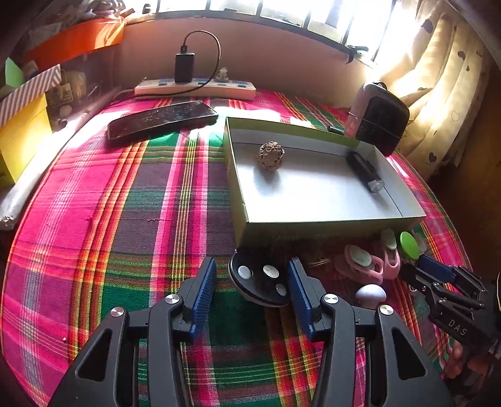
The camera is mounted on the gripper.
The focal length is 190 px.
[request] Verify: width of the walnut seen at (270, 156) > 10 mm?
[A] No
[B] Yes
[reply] [B] Yes
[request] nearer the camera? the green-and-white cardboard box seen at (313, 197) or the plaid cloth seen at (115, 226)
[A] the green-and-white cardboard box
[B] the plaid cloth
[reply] [B] the plaid cloth
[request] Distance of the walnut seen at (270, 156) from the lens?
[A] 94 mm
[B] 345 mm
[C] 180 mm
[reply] [C] 180 mm
